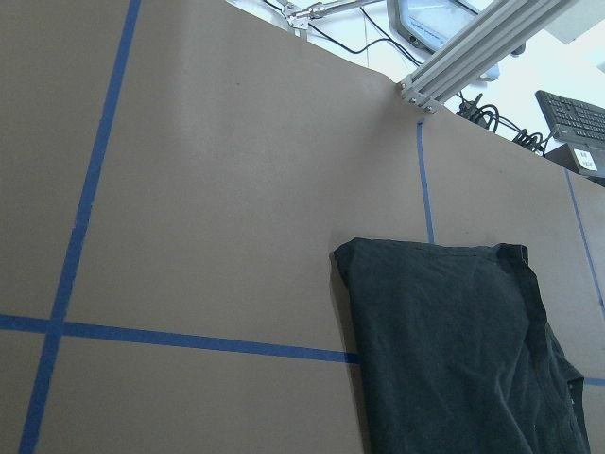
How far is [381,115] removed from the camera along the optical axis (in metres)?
0.60

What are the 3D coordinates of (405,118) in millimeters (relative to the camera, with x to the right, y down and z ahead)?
(146, -159, 630)

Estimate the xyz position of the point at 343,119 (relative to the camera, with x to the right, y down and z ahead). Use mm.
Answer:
(52, -140, 559)

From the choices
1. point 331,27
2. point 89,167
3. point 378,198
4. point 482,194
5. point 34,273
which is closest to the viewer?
point 34,273

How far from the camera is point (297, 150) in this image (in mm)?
498

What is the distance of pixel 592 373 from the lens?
0.65 meters

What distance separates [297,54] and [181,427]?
443mm

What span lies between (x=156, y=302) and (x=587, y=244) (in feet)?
2.50

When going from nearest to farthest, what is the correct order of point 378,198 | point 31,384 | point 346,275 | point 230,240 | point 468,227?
point 31,384, point 230,240, point 346,275, point 378,198, point 468,227

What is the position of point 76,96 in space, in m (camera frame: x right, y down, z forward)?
(-0.199, -0.117, 0.385)

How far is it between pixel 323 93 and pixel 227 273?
0.926ft

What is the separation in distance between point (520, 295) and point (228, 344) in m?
0.43

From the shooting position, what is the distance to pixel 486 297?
56.9cm

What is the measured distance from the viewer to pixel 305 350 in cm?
41.3

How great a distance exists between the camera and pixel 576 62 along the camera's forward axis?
144.5 cm

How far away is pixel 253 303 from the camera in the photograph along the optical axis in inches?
15.84

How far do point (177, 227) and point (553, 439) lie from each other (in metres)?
0.52

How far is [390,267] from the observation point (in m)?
0.48

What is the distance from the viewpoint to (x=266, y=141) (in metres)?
0.48

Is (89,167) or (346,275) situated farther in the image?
(346,275)

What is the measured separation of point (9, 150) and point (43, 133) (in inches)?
1.15

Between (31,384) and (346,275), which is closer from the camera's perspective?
(31,384)

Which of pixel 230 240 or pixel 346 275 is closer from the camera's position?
pixel 230 240
